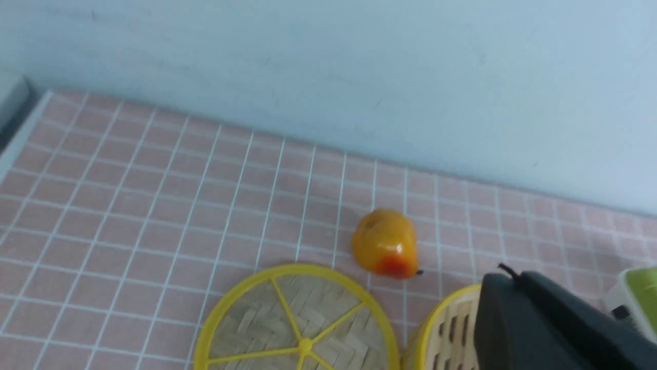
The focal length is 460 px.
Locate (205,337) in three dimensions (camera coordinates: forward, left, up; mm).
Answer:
(453, 122, -143)

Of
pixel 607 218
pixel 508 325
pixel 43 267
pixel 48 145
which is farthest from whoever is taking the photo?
pixel 607 218

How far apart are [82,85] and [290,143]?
0.29m

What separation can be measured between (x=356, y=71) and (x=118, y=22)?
0.29m

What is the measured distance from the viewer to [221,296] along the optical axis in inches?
19.39

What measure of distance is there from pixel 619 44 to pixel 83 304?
62.3cm

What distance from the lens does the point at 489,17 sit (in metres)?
0.50

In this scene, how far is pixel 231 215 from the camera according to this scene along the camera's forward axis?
56.0 cm

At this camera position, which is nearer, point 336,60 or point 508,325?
point 508,325

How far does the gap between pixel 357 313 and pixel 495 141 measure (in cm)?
31.3

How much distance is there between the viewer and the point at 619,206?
2.329ft

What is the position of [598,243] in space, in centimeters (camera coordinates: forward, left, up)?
(65.0, -37.3, -7.3)

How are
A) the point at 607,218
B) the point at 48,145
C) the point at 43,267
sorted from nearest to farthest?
the point at 43,267 < the point at 48,145 < the point at 607,218

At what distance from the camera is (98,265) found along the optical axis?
49.0cm

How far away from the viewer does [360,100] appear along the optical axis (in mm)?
605

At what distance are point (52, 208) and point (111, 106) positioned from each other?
0.17 m

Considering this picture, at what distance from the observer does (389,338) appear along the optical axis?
1.587 feet

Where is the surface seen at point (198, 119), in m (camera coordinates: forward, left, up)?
(0.644, 0.184, 0.098)

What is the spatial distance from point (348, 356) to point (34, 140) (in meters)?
0.46

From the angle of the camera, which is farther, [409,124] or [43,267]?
[409,124]

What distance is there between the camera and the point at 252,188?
0.59 m

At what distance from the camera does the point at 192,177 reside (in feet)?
1.91
